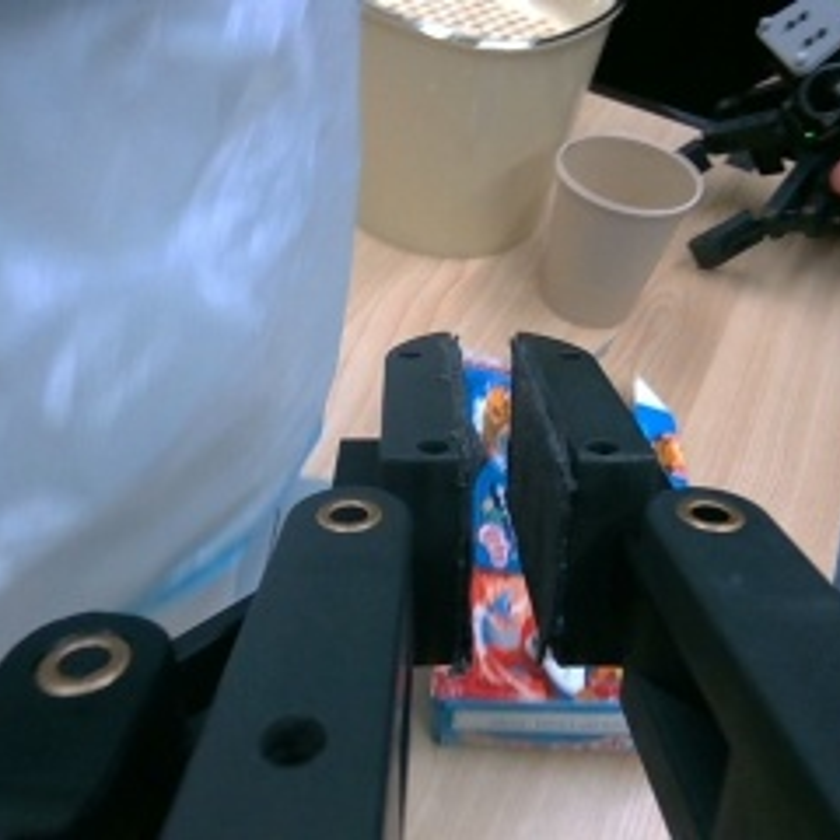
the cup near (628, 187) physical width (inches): 2.4
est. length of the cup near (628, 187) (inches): 3.9
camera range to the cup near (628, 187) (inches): 16.3
